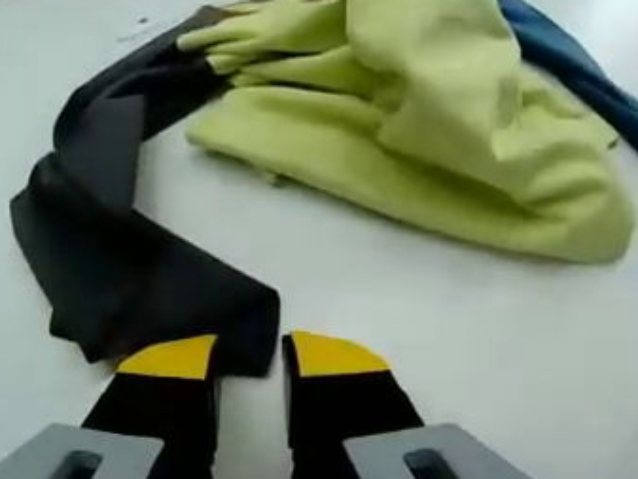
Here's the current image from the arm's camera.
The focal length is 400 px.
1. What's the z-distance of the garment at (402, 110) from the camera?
Looks like 0.139 m.
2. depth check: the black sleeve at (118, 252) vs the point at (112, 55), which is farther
I think the point at (112, 55).
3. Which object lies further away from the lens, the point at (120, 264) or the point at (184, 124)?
It would be the point at (184, 124).
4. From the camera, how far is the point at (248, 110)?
I'd estimate 0.187 m.
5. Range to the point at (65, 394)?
The camera is 0.118 m from the point at (65, 394).
